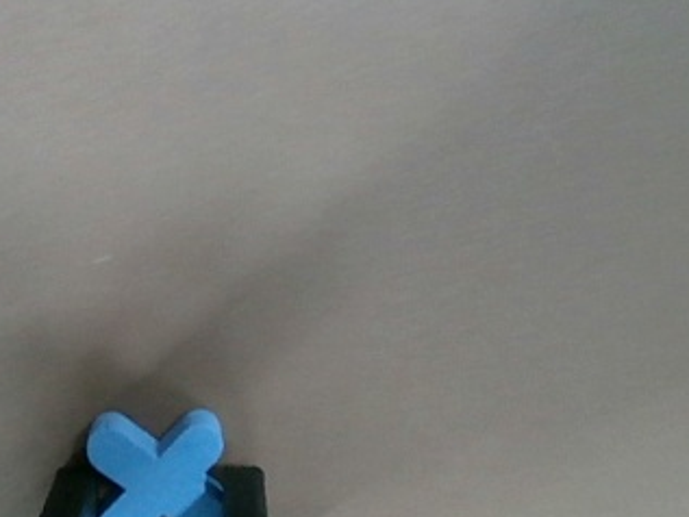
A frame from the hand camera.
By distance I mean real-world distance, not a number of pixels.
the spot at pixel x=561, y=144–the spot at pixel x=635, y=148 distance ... 0.6 in
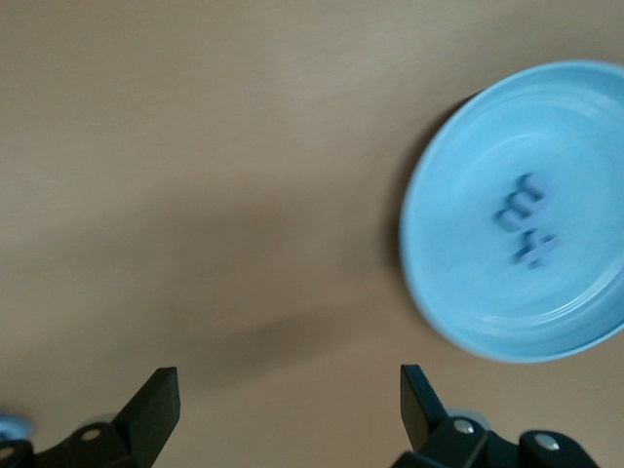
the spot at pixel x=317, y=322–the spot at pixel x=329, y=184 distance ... 3.9 in
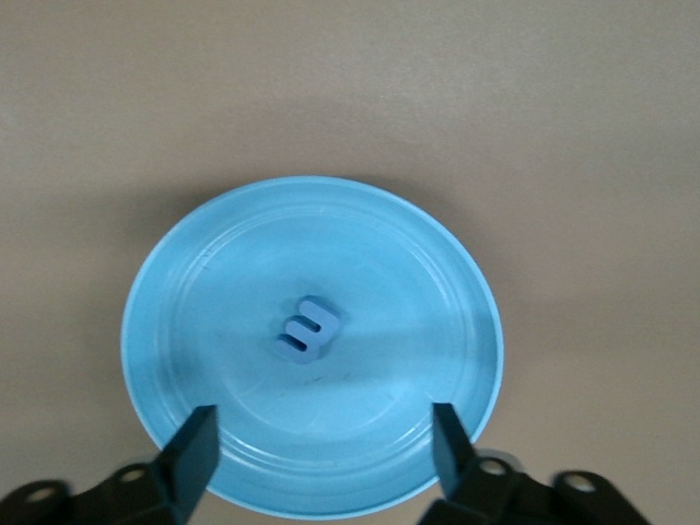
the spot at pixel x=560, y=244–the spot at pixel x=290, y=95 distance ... 6.3 in
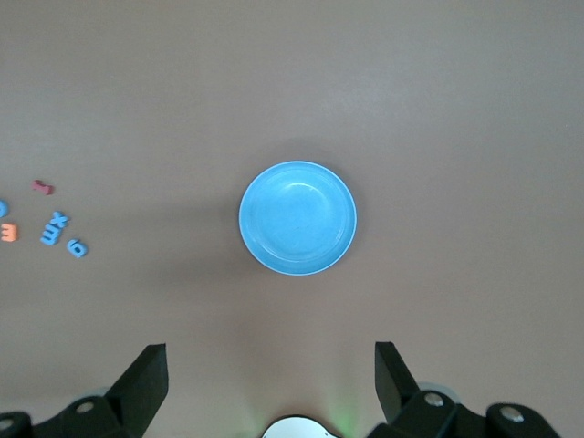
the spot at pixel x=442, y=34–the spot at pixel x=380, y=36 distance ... 3.7 in
